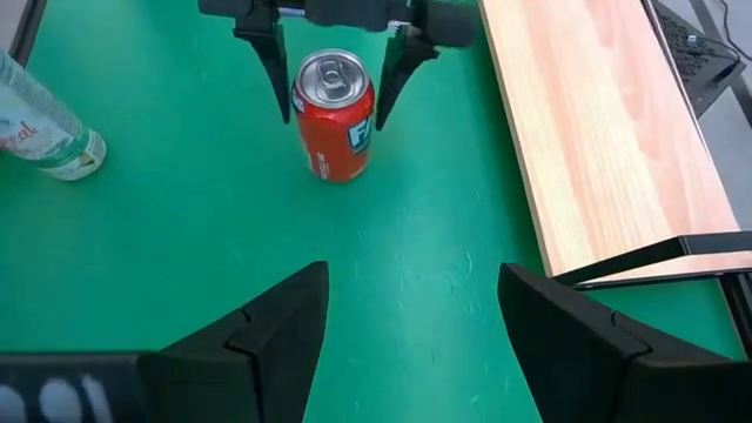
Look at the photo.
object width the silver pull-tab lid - 0.052 m
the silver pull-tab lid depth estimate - 0.289 m
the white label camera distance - 0.297 m
